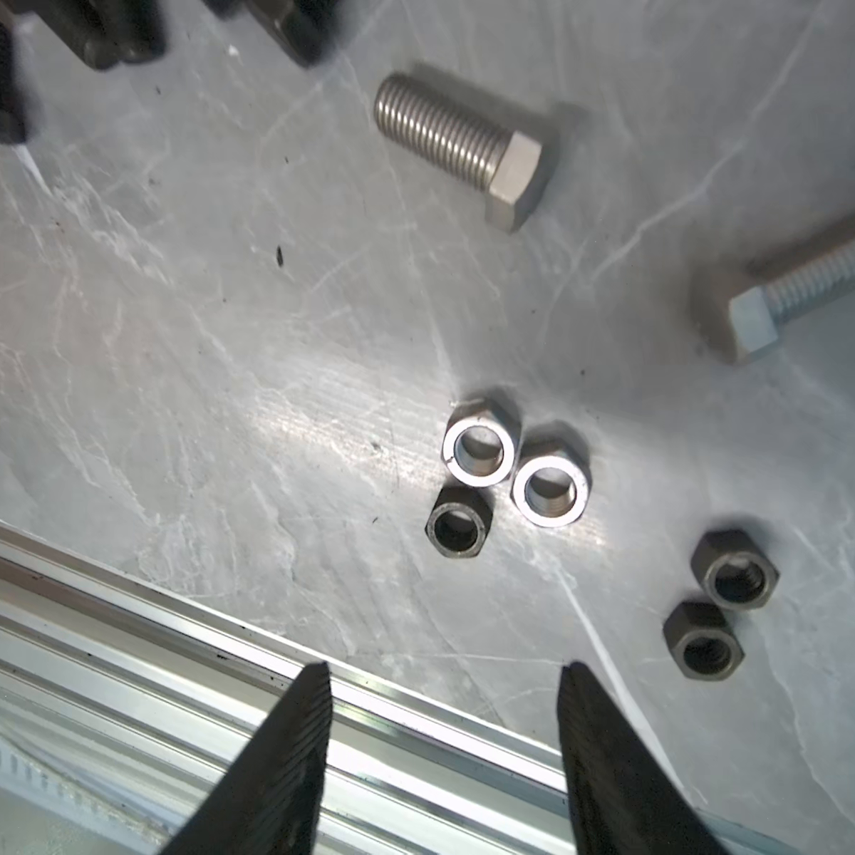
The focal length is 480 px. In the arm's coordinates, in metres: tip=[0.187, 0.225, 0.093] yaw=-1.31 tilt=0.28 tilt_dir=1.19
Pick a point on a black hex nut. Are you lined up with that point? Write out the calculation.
Black hex nut: at (462, 514)
Spot straight below the gripper: (488, 505)
Error right in the picture ≈ -0.010 m
Error up in the picture ≈ -0.008 m
Picture right, in the arm's axes = (cos(yaw), sin(yaw)) = (cos(-1.31), sin(-1.31)) = (0.258, -0.966)
Picture up, in the arm's axes = (-sin(yaw), cos(yaw)) = (0.966, 0.258)
Move = error right · picture right + error up · picture up = -0.010 · (0.258, -0.966) + (-0.008) · (0.966, 0.258) = (-0.010, 0.008) m
Target = tip + move = (0.187, 0.225) + (-0.010, 0.008) = (0.177, 0.233) m
Length of the move = √((-0.010)² + 0.008²) = 0.013 m
Lined up (within 0.02 m)? 0.013 < 0.02, so yes
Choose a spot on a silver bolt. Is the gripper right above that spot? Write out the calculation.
Silver bolt: at (490, 155)
Spot straight below the gripper: (488, 505)
Error right in the picture ≈ -0.001 m
Error up in the picture ≈ 0.098 m
Picture right, in the arm's axes = (cos(yaw), sin(yaw)) = (cos(-1.31), sin(-1.31)) = (0.258, -0.966)
Picture up, in the arm's axes = (-sin(yaw), cos(yaw)) = (0.966, 0.258)
Move = error right · picture right + error up · picture up = -0.001 · (0.258, -0.966) + 0.098 · (0.966, 0.258) = (0.094, 0.026) m
Target = tip + move = (0.187, 0.225) + (0.094, 0.026) = (0.281, 0.251) m
Length of the move = √(0.094² + 0.026²) = 0.098 m
Lined up (within 0.02 m)? 0.098 ≥ 0.02, so no
